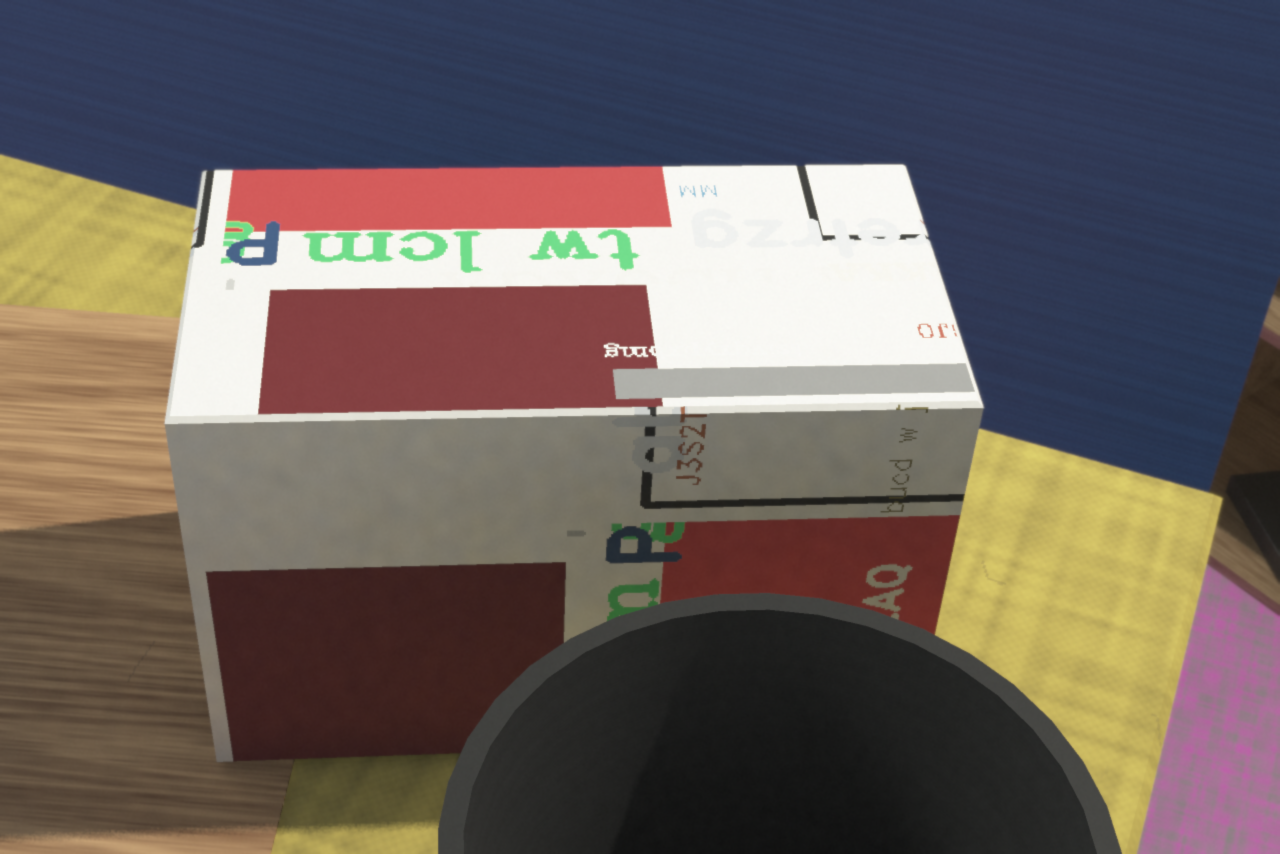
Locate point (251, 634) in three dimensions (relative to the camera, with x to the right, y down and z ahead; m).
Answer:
(-0.063, 0.034, 0.317)

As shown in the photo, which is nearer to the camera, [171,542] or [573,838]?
[573,838]

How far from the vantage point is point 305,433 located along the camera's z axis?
290 millimetres

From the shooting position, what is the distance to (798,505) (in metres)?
0.308

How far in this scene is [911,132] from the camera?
72.6 cm

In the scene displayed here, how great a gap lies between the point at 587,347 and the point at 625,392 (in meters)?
0.012

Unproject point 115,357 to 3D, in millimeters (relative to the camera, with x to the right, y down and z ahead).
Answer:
(-112, -15, 419)

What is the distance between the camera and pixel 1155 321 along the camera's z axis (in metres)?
0.737

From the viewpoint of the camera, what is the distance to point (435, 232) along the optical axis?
32.3 centimetres

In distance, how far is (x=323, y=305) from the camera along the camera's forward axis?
1.008ft

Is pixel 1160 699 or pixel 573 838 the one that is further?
pixel 1160 699

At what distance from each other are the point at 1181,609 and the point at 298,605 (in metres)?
0.172

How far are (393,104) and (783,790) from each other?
1.905 feet

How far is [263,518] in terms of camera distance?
0.985 feet

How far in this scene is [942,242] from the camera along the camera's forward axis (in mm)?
751

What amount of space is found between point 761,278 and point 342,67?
1.722ft

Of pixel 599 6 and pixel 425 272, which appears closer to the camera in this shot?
pixel 425 272

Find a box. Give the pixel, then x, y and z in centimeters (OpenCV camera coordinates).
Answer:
(543,425), at (-1.4, 0.0, 29.2)
